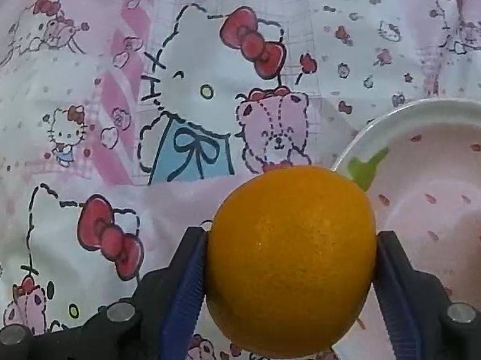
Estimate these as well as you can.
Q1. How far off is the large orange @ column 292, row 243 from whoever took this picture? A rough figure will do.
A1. 0.10 metres.

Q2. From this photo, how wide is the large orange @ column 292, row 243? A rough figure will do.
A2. 0.05 metres.

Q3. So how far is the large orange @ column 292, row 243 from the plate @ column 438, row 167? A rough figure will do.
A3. 0.17 metres.

